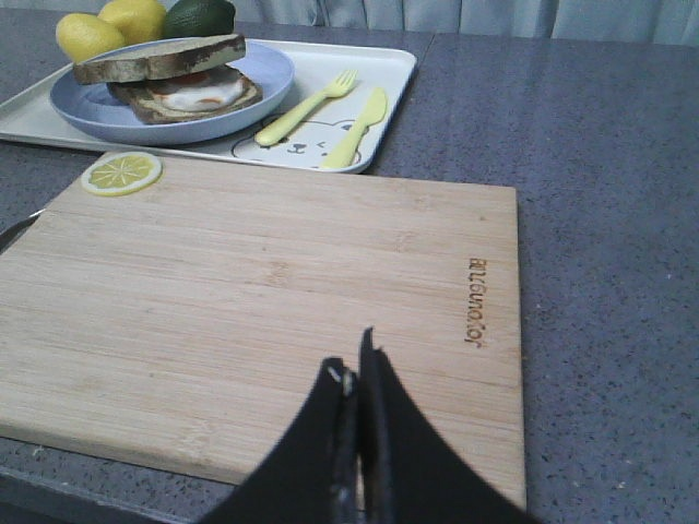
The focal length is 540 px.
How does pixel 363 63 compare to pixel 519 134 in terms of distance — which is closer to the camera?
pixel 519 134

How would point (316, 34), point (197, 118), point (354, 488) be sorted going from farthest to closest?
point (316, 34) > point (197, 118) > point (354, 488)

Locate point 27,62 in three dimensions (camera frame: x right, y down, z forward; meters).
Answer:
(-0.374, -0.219, 0.638)

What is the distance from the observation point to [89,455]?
10.00 inches

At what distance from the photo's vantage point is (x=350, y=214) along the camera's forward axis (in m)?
0.368

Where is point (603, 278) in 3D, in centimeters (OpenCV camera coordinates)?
(16.0, 1.8, 33.6)

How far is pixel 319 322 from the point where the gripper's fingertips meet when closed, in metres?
0.177

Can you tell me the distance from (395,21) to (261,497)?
714 millimetres

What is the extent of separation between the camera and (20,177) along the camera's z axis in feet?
1.460

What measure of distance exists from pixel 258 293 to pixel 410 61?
0.378 metres

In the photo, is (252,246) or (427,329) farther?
(252,246)

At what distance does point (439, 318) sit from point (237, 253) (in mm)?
133

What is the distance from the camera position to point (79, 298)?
312 mm

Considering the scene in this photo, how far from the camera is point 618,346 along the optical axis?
295 millimetres

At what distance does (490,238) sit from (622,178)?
0.507 ft

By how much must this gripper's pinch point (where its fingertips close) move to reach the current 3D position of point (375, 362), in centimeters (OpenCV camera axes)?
(0.3, -1.0, -1.0)

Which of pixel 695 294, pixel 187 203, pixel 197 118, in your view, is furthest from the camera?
pixel 197 118

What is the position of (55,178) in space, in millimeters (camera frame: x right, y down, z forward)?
(-237, -58, 443)

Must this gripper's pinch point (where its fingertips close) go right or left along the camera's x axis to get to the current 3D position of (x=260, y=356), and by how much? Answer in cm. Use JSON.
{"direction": "left", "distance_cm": 4.7}

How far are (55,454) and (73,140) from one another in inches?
11.86

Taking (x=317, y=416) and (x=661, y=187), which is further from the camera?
(x=661, y=187)

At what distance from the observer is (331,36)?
2.278 feet

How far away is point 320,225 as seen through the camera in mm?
359

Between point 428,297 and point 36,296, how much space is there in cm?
22.7

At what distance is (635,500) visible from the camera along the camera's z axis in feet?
0.762

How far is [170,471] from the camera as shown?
24.6 centimetres

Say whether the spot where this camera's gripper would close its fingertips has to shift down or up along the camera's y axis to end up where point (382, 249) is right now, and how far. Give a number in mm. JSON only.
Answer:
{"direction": "up", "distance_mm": 32}
